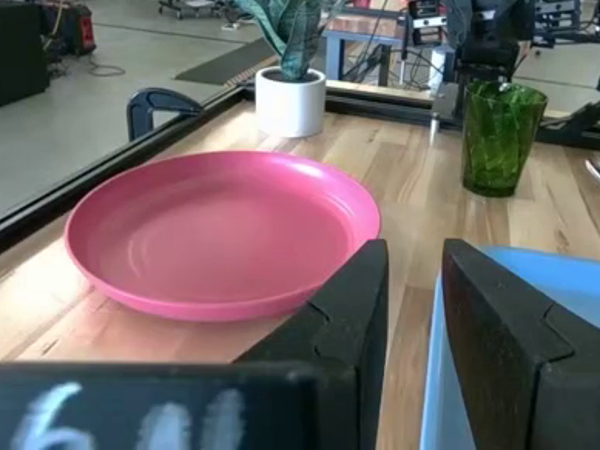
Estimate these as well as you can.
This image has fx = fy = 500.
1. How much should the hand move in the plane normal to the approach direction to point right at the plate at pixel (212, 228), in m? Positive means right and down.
(-0.158, 0.142)
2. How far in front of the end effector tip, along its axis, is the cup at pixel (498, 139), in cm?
41.6
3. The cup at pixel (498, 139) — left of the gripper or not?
no
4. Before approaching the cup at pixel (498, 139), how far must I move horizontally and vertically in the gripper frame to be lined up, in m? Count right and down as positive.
(0.119, 0.088)
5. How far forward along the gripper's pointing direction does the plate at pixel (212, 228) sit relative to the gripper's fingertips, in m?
0.309
